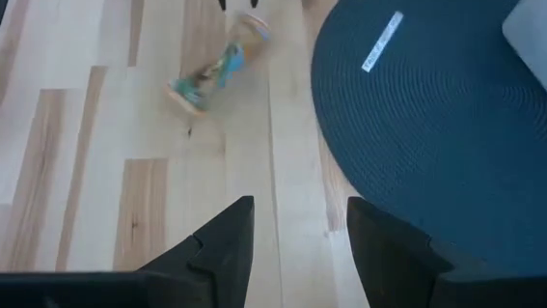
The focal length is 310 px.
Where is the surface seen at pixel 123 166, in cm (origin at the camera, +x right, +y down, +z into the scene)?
(-13.4, 1.1, 27.8)

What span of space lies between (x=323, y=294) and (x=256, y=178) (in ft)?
0.367

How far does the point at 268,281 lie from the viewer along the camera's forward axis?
252mm

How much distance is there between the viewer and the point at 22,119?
0.286 metres

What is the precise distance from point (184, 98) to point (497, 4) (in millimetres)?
395

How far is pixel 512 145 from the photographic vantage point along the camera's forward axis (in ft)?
1.027

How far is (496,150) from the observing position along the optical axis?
0.310 metres

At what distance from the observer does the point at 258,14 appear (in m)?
0.354

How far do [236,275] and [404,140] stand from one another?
0.889 feet

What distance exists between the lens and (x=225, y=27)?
1.126ft

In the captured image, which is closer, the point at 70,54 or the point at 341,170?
the point at 341,170

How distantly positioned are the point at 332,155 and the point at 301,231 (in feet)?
0.251

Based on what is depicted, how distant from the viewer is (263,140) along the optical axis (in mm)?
297

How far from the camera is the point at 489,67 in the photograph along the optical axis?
348 mm

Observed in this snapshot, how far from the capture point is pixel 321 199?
0.280 m

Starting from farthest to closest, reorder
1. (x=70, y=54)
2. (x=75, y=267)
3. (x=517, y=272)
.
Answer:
(x=70, y=54) → (x=517, y=272) → (x=75, y=267)

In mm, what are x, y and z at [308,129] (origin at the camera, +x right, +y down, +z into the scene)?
(34, -23, 304)

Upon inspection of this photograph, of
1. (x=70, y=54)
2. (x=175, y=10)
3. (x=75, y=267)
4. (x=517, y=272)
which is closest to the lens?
(x=75, y=267)

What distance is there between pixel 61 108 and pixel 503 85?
455 millimetres

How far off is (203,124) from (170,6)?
153 millimetres

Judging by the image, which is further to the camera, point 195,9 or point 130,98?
point 195,9

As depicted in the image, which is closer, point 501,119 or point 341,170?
point 341,170

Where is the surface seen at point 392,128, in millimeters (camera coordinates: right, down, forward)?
(118, -25, 310)
